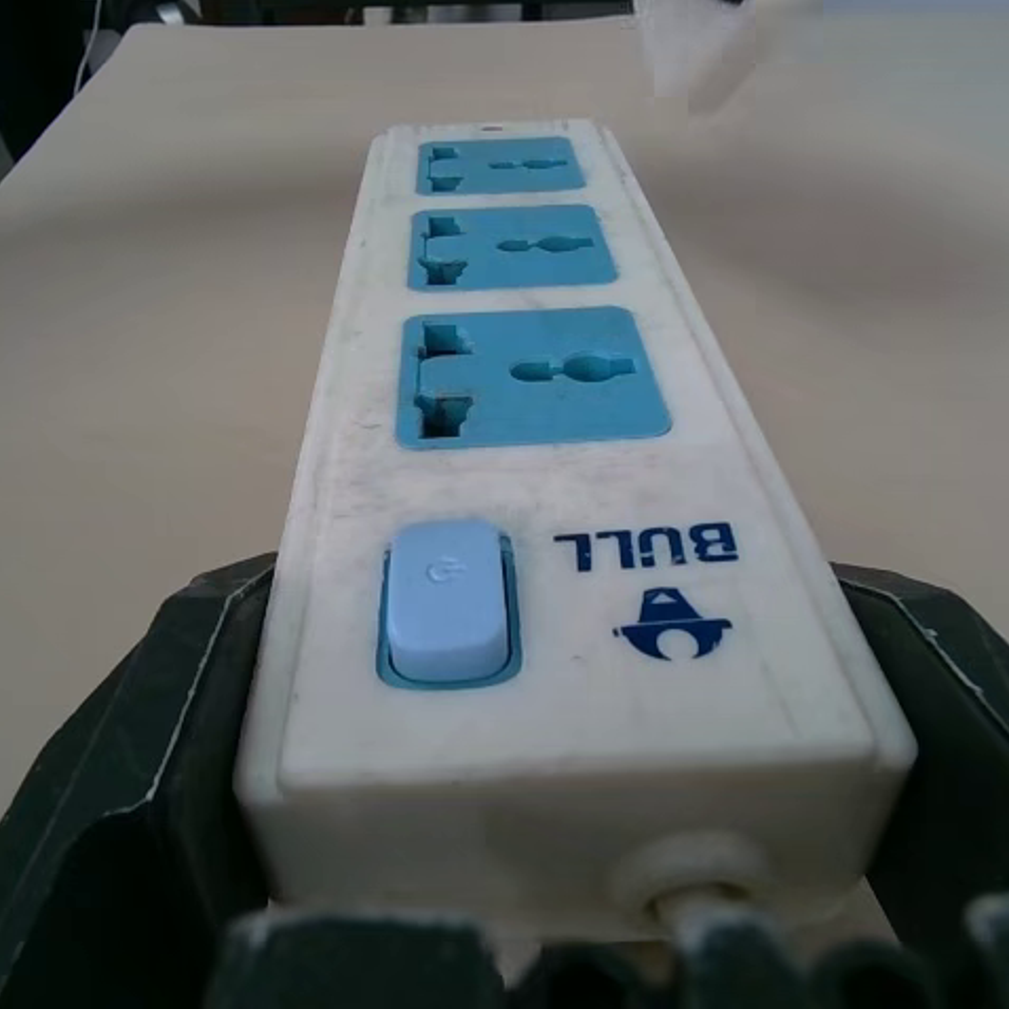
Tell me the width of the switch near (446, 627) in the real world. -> That'd be about 0.4 in.
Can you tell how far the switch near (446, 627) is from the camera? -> Close to 2.8 in.
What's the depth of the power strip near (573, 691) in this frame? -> Looks like 2.7 in.
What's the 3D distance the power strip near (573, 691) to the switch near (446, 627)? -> Just about 0.5 in.
